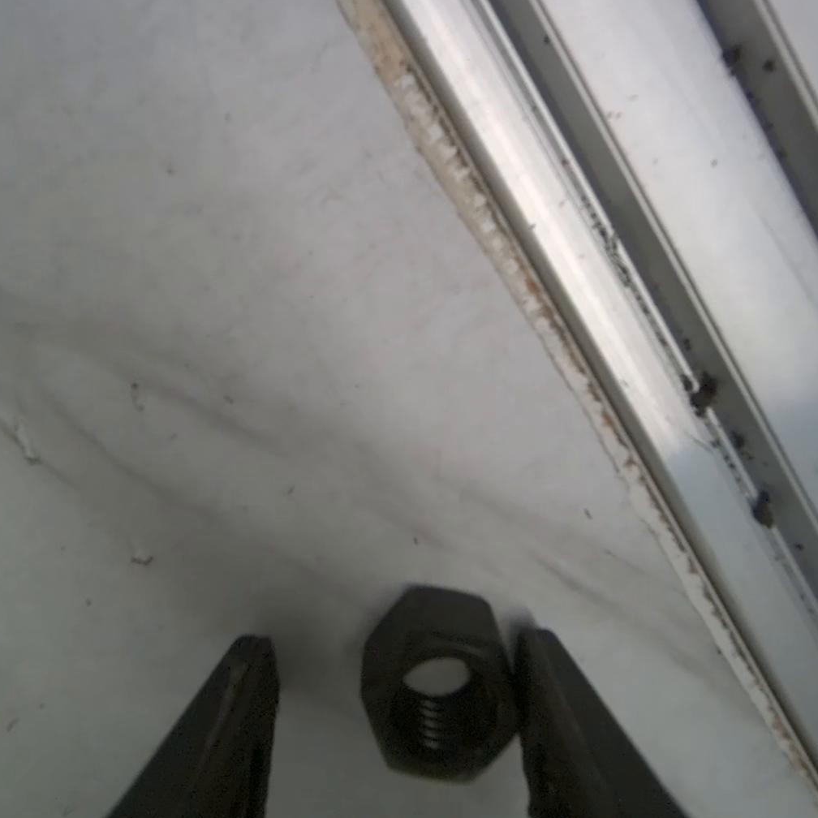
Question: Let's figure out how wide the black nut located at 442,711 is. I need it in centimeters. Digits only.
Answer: 2.3

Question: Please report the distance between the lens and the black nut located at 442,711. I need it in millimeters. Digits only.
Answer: 89

